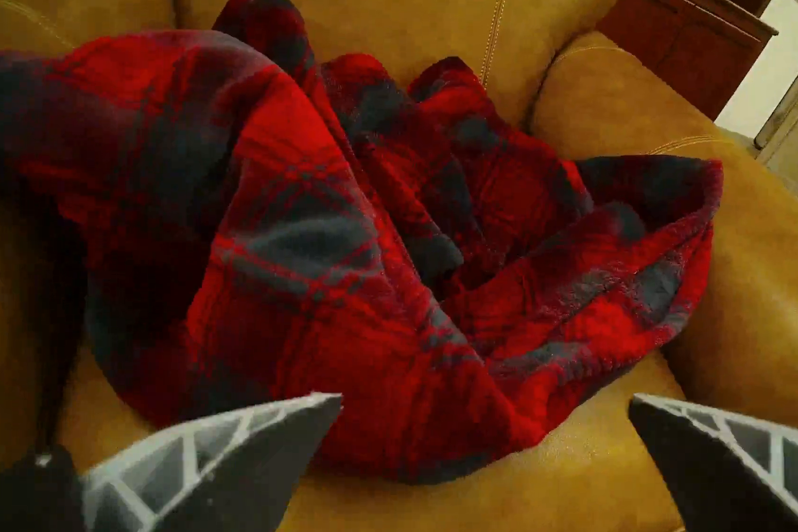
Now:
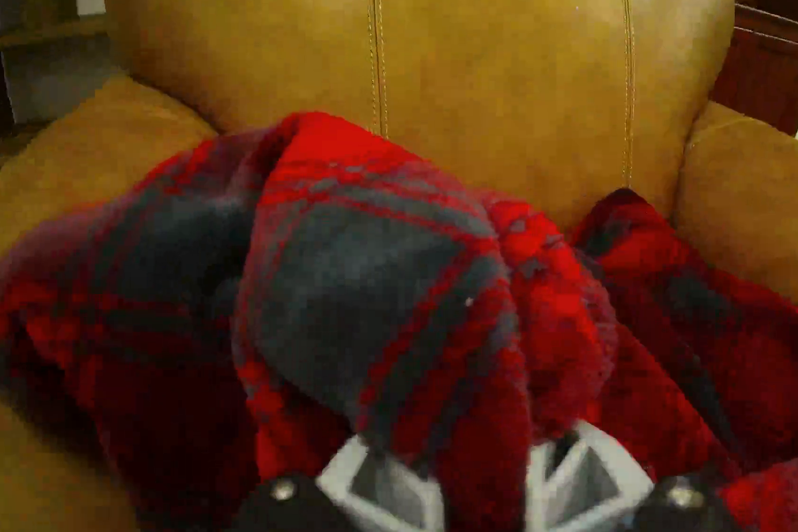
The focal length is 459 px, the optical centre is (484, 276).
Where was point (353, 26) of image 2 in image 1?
out of view
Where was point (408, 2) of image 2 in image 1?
out of view
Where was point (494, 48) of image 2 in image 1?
out of view
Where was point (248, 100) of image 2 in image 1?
out of view
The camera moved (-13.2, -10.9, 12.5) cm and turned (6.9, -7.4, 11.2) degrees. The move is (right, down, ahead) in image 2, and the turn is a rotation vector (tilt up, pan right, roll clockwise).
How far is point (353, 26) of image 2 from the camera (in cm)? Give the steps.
Same point in image 1: out of view, so can't triangulate
Depth ≈ 41.0 cm
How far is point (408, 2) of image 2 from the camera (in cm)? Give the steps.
Same point in image 1: out of view, so can't triangulate
Depth ≈ 42.0 cm
